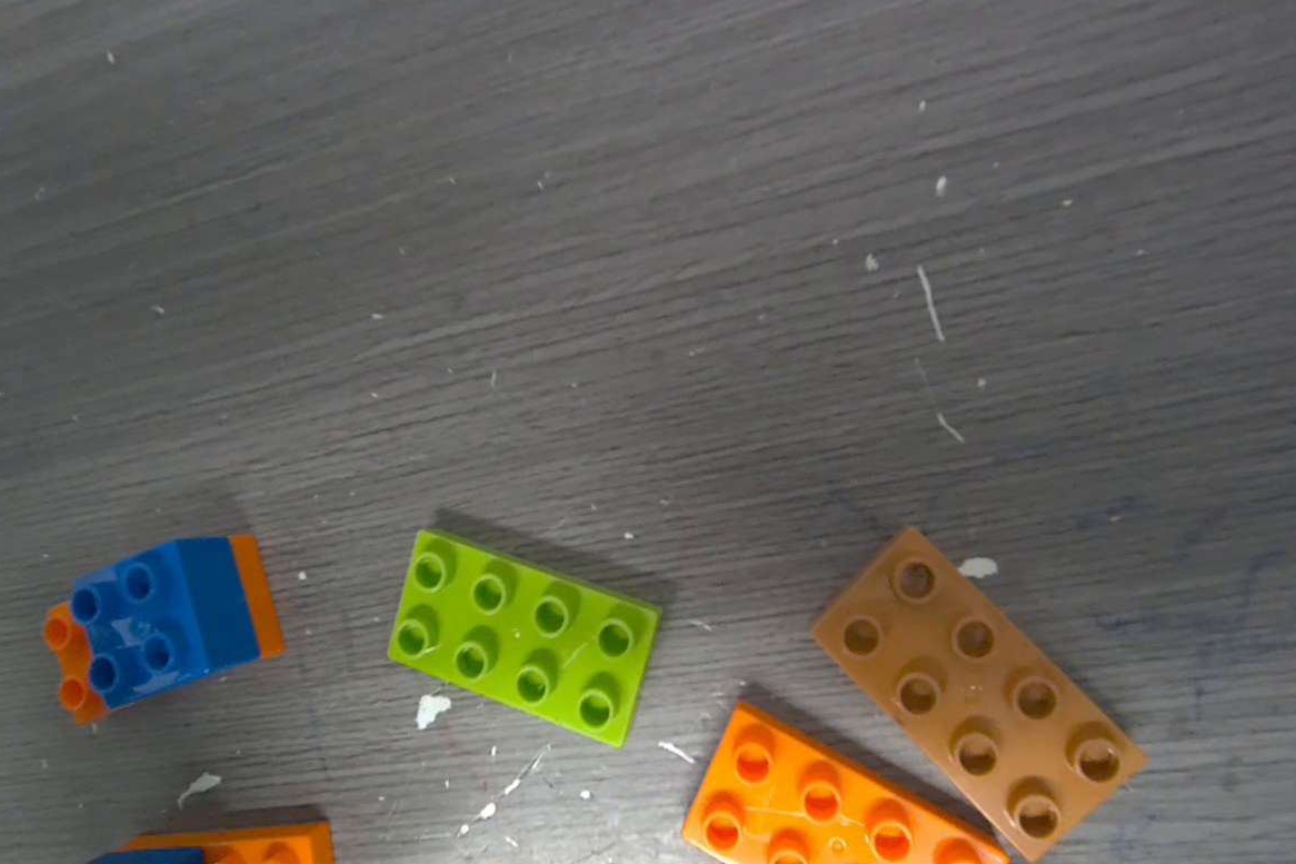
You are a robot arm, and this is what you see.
> In pixel coordinates, is x of the slanted orange brick located at [791, 815] minus x of the green brick located at [510, 629] negative or positive?
Positive
> Which side of the blue brick located at [162, 616], left or right in the camera view, faces away from the slanted orange brick located at [791, 815]?
Left
> If the green brick located at [510, 629] got shoved away from the long orange lego brick located at [977, 695], would it move to the right from the camera's view?
No
> If someone pokes the left side of the blue brick located at [162, 616] from the camera's perspective, does it slide closer or farther with respect to the long orange lego brick located at [977, 695]?
Closer
